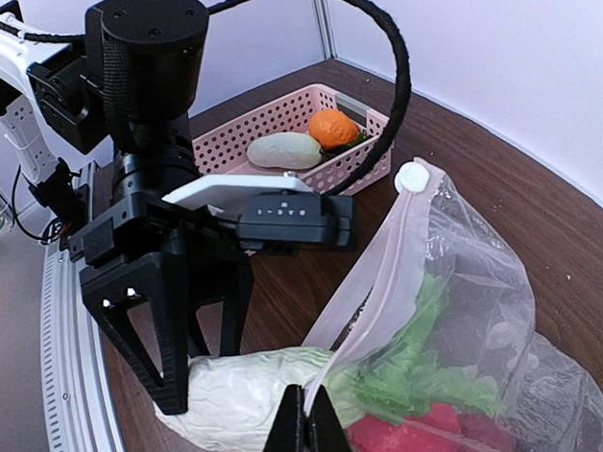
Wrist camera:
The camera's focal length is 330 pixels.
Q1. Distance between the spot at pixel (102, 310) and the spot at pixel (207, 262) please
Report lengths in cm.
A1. Straight line: 6.4 cm.

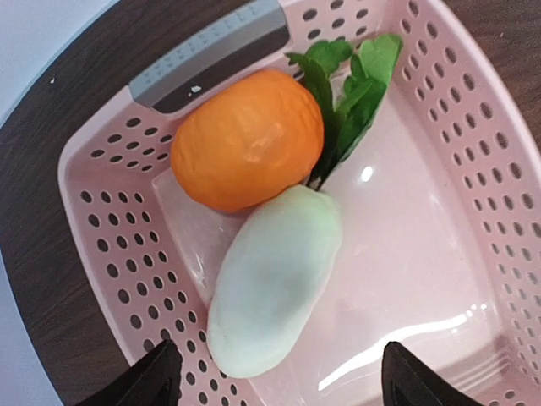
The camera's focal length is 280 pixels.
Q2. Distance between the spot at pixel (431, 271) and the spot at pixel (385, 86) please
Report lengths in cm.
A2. Straight line: 11.8 cm.

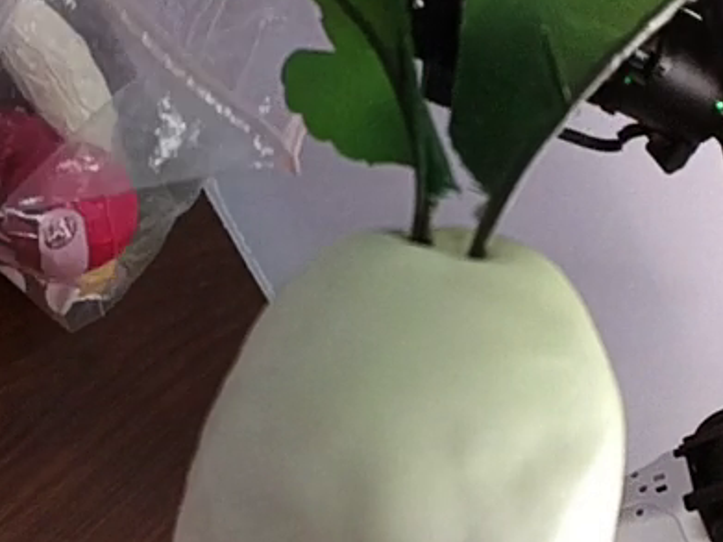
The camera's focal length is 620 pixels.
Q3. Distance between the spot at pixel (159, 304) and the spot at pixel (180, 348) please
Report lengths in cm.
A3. Straight line: 4.3 cm.

